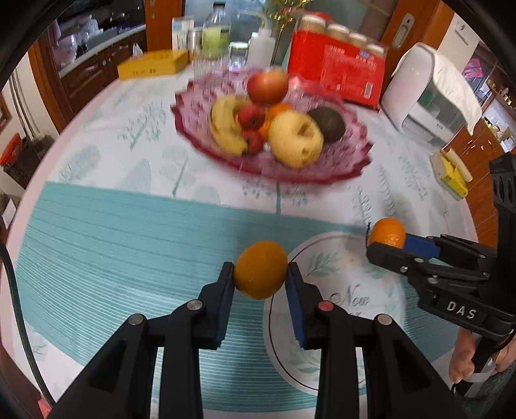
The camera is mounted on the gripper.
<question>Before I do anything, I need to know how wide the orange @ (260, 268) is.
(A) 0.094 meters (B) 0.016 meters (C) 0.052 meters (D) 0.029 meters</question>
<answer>(D)</answer>
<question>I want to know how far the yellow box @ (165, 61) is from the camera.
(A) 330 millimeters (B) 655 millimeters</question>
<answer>(A)</answer>
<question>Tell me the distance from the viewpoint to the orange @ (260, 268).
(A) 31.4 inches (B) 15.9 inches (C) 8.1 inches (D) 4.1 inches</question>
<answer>(D)</answer>
